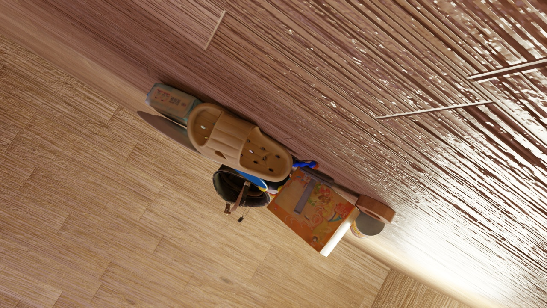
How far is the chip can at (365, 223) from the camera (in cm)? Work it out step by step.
Edges: (355, 219), (380, 232)
Physical size across the line of sight ≈ 7.9 cm
Size in pixels = sqrt((380 - 355)^2 + (232 - 219)^2) = 28 px
Focal length ≈ 390 px
Distance from the camera = focal length * physical size / size in pixels = 390 * 7.9 / 28 = 110.0 cm
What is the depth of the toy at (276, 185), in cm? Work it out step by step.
Edges: (264, 182), (289, 176)
Physical size across the line of sight ≈ 8.1 cm
Size in pixels = sqrt((289 - 264)^2 + (182 - 176)^2) = 26 px
Distance from the camera = focal length * physical size / size in pixels = 390 * 8.1 / 26 = 121.5 cm
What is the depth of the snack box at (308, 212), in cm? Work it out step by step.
Edges: (283, 185), (344, 235)
Physical size across the line of sight ≈ 20.3 cm
Size in pixels = sqrt((344 - 283)^2 + (235 - 185)^2) = 79 px
Distance from the camera = focal length * physical size / size in pixels = 390 * 20.3 / 79 = 100.2 cm
